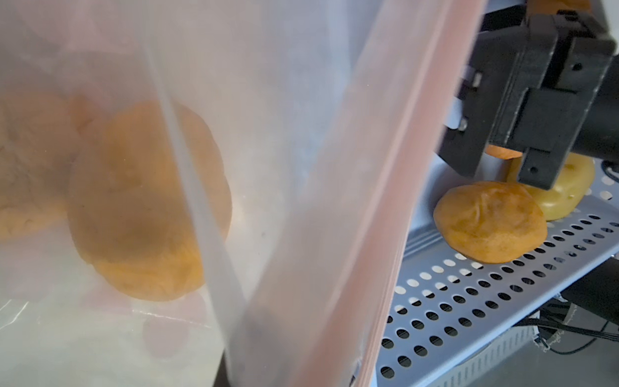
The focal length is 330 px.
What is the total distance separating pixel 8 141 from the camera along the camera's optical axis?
5.25 inches

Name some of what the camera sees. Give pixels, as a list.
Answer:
- clear zipper bag (27, 16)

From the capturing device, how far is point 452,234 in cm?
31.5

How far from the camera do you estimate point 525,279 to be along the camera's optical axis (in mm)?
329

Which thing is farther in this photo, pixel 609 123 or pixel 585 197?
pixel 585 197

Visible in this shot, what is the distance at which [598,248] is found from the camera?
1.171ft

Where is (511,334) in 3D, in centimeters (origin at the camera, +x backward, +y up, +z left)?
(-47.1, -15.1, -23.1)

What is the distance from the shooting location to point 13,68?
0.132m

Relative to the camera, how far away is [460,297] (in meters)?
0.310

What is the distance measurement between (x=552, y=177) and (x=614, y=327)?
1.218ft

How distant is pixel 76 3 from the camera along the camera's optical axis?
0.141m

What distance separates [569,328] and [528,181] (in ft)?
1.283

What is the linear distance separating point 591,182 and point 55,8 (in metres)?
0.454

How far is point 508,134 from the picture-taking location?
0.168m

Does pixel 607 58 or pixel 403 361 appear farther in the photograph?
pixel 403 361

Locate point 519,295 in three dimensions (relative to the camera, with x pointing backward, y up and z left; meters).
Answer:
(-0.313, -0.072, -0.161)

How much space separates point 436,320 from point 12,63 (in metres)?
0.320
